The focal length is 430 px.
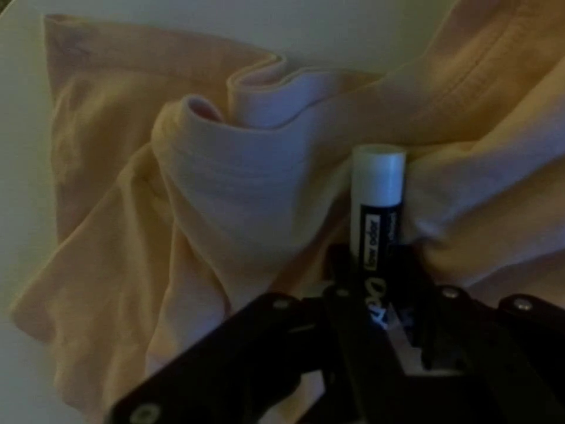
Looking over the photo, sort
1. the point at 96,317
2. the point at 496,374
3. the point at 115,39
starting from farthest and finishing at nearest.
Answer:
1. the point at 96,317
2. the point at 115,39
3. the point at 496,374

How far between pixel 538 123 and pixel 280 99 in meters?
0.081

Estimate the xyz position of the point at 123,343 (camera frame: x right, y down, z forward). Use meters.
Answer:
(-0.086, 0.072, 0.237)

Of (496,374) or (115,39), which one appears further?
(115,39)

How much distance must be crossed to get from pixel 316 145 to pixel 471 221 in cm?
6.0

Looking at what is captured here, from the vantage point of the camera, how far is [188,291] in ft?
0.604

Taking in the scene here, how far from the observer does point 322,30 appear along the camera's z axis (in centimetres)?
15.9

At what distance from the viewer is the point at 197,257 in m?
0.178

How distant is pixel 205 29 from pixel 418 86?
90 mm

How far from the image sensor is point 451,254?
15.1cm

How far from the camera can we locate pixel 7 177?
0.813ft

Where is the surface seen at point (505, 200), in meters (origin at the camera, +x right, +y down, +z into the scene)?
(0.075, -0.004, 0.142)

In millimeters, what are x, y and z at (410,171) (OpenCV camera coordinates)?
(44, -14, 147)

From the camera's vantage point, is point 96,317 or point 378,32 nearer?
point 378,32

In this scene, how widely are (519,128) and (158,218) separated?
0.151 meters

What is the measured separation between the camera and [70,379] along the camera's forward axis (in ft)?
0.849

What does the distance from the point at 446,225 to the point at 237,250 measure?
78 mm

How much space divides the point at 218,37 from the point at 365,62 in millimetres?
60

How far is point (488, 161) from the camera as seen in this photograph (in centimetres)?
13.4

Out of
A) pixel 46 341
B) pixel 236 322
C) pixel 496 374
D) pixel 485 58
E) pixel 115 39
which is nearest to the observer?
pixel 496 374

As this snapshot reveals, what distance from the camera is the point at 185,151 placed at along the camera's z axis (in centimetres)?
15.1

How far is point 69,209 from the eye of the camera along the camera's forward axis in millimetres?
226

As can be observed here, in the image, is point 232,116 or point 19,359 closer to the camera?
point 232,116
